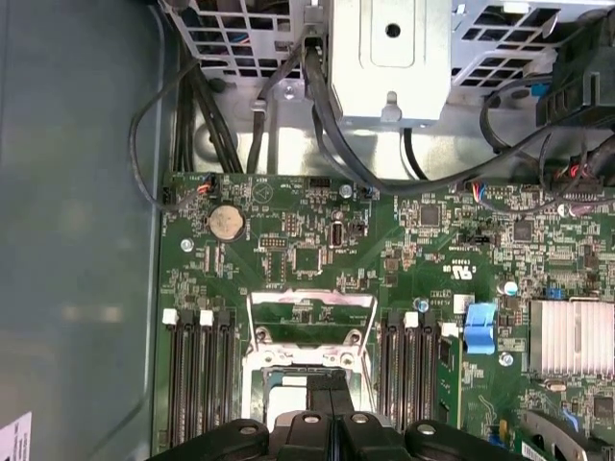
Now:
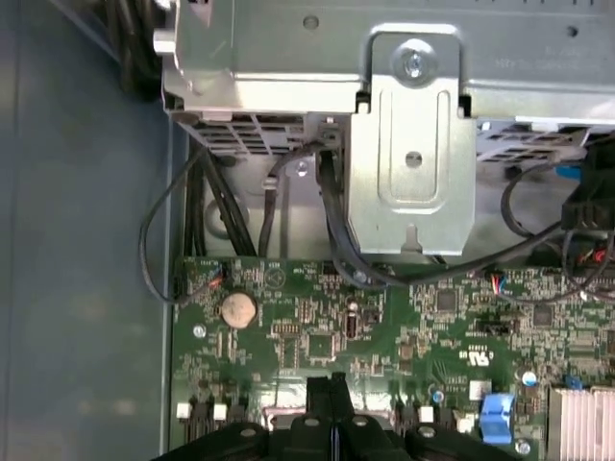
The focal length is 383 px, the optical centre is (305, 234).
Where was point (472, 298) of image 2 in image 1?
[454, 213]
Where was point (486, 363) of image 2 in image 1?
[469, 277]
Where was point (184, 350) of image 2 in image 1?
[171, 264]
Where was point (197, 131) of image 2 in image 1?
[187, 28]
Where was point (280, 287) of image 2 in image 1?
[267, 202]
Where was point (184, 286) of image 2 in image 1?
[172, 200]
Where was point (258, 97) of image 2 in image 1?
out of view
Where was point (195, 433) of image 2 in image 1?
[181, 339]
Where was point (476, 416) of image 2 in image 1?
[460, 329]
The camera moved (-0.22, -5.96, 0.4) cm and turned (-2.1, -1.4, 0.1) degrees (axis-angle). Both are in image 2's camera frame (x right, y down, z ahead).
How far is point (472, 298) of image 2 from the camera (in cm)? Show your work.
In image 1: (454, 213)
Lens distortion: small
Corrected for the turn = (454, 213) rotated by (2.1, 1.4, -0.1) degrees = (465, 198)
Disparity in y = 198 − 298 = -100 px
Pixels from centre = 198 − 234 = -36 px
Depth = (focal length × move down − pixels from centre × move ahead) / disparity = (383 × (-5.96) − (-36) × 0.4) / (-100) = (-2282.68 − (-14.4)) / (-100) = -2268.28 / (-100) = 22.7 cm
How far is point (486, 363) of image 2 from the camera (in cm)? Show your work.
In image 1: (469, 277)
Lens distortion: small
Corrected for the turn = (469, 277) rotated by (2.1, 1.4, -0.1) degrees = (480, 263)
Disparity in y = 263 − 363 = -100 px
Pixels from centre = 263 − 234 = 29 px
Depth = (focal length × move down − pixels from centre × move ahead) / disparity = (383 × (-5.96) − 29 × 0.4) / (-100) = (-2282.68 − 11.6) / (-100) = -2294.28 / (-100) = 22.9 cm
